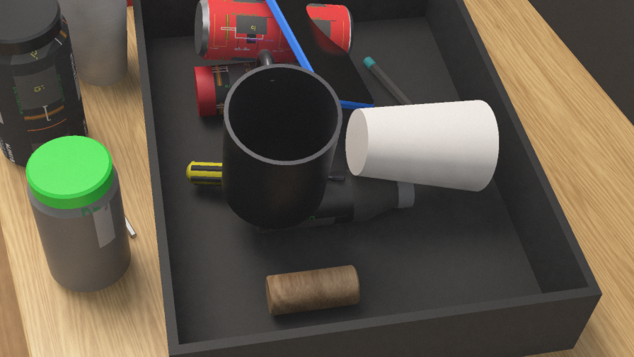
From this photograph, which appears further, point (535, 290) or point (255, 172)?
point (535, 290)

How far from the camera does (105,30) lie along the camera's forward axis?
78.4cm

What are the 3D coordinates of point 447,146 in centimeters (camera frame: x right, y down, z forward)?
(10.0, -2.5, 68.8)

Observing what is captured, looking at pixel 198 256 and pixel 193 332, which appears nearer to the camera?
pixel 193 332

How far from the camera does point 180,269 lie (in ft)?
2.316

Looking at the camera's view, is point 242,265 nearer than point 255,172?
No

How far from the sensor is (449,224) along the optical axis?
751mm

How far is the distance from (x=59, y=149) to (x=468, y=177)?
308 mm

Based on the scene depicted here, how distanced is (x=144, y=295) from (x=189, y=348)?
0.124 meters

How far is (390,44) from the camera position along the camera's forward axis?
0.897 m

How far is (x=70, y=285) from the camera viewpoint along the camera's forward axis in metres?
0.678

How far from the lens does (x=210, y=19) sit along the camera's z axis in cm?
75.3

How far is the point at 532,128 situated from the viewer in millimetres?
835

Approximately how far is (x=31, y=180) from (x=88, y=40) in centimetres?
21.7

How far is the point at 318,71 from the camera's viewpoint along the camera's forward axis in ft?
2.398

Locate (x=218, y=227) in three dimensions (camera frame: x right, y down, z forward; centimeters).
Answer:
(-8.0, 4.0, 73.5)

